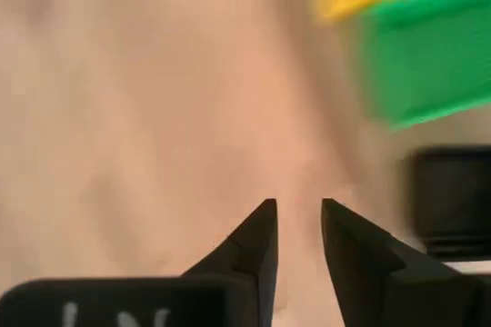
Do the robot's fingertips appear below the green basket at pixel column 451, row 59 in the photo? yes
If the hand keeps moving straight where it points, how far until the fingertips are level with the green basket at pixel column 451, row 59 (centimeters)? 26 cm
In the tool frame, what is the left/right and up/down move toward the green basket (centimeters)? right 20 cm; up 5 cm
